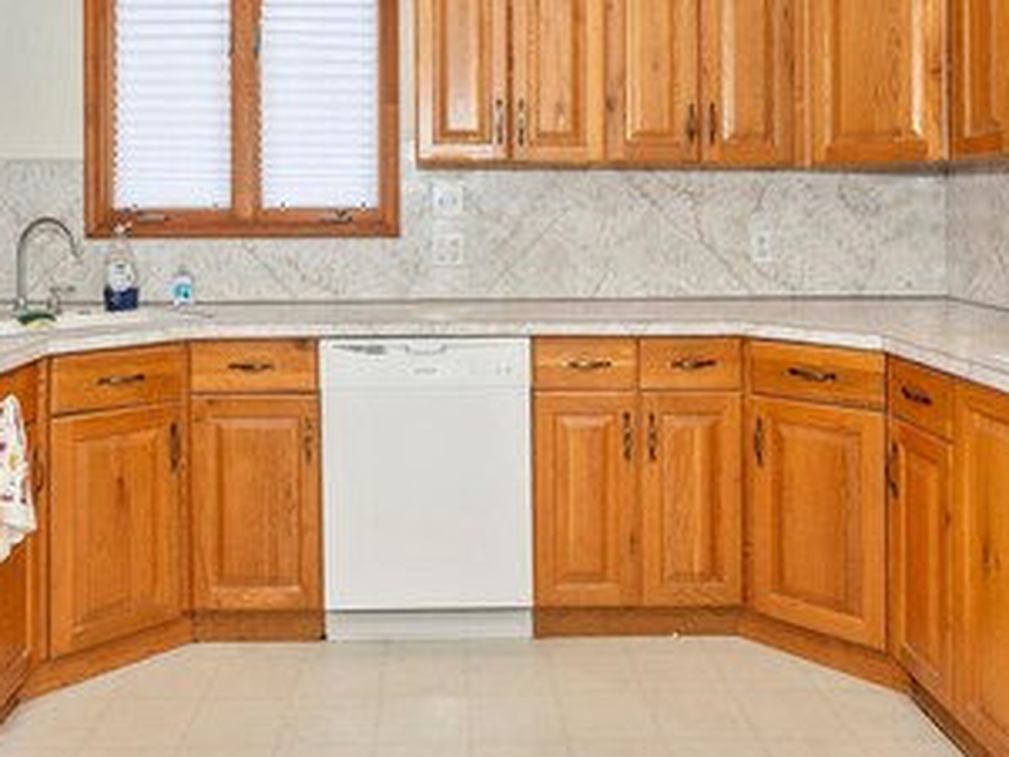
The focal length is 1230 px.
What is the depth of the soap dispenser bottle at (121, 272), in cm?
392.6
